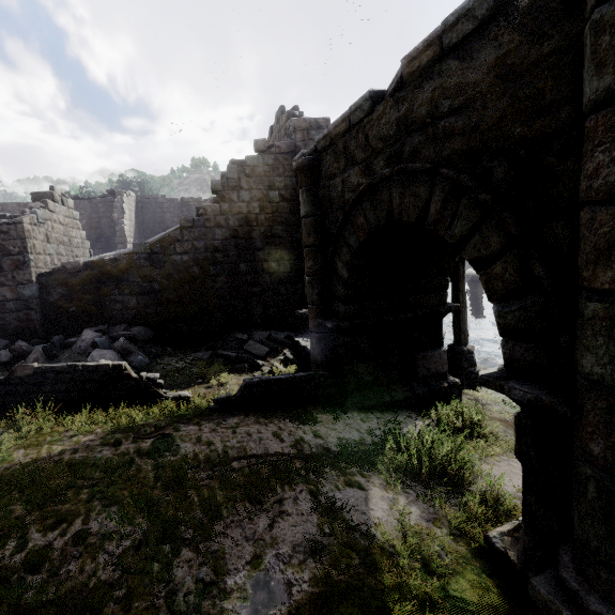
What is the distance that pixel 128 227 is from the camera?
24.9 metres

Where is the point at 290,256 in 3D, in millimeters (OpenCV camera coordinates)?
(-634, -1896, 12280)

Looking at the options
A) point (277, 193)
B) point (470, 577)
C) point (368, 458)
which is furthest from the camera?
point (277, 193)

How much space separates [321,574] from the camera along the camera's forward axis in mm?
3294

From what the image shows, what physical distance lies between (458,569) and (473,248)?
328 cm

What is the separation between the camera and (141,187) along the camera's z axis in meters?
51.1

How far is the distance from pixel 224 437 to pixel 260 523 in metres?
1.90

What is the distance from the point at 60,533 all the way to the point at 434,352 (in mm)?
7029

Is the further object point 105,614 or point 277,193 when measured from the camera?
point 277,193

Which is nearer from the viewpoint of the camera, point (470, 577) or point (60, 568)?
point (60, 568)

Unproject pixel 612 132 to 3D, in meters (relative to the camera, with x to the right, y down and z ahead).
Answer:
(1.97, -1.15, 2.25)

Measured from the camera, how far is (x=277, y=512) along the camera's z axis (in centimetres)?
396

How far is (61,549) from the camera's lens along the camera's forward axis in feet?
10.7

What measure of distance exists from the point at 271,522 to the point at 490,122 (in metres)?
4.71

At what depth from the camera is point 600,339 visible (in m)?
2.47

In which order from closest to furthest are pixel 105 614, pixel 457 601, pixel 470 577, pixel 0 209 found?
pixel 105 614, pixel 457 601, pixel 470 577, pixel 0 209

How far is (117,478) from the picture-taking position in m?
4.24

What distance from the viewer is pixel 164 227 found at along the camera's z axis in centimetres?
2882

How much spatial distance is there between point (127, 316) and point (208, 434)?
285 inches

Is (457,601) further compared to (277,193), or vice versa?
(277,193)

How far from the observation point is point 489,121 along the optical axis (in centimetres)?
336

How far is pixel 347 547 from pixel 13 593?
9.56ft

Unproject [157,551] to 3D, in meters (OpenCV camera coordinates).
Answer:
(-1.43, 2.30, 3.30)
